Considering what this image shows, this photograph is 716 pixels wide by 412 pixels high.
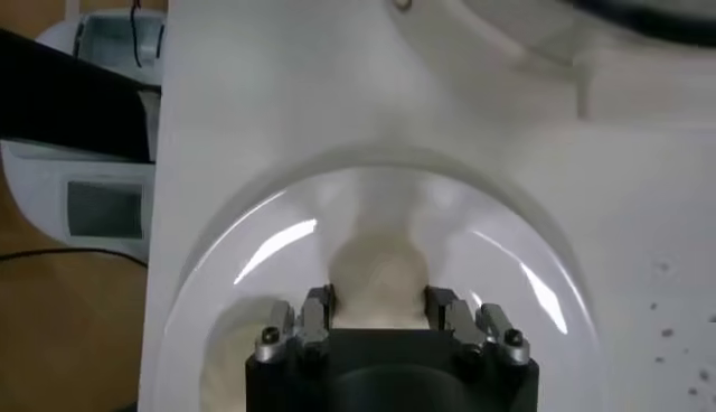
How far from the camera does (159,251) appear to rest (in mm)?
291

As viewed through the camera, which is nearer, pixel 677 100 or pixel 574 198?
pixel 677 100

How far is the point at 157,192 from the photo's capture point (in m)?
0.294

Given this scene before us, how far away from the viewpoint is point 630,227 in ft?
0.937

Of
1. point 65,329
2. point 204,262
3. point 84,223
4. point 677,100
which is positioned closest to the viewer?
point 677,100

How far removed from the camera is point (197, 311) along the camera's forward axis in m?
0.268

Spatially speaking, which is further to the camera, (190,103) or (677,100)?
(190,103)

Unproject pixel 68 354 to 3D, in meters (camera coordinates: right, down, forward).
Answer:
(-0.846, 0.422, 1.047)

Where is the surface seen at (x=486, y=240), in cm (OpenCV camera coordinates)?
(9.2, 2.4, 27.1)

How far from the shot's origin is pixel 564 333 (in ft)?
0.878

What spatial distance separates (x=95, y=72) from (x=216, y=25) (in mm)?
561

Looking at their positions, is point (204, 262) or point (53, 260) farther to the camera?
point (53, 260)

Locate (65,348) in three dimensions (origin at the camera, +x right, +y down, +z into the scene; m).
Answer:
(-0.857, 0.407, 1.048)

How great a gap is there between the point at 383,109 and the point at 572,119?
15.1cm

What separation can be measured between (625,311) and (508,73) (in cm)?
20.9

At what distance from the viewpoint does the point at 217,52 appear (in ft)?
0.980

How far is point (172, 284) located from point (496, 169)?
0.273 metres

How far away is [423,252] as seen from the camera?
0.910 feet

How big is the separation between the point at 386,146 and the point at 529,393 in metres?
0.203

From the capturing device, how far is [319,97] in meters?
0.295

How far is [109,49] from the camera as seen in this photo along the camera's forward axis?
35.55 inches

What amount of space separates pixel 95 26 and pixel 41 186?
15.78 inches

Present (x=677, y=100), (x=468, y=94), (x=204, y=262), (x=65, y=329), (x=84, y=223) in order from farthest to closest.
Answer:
(x=65, y=329)
(x=84, y=223)
(x=468, y=94)
(x=204, y=262)
(x=677, y=100)
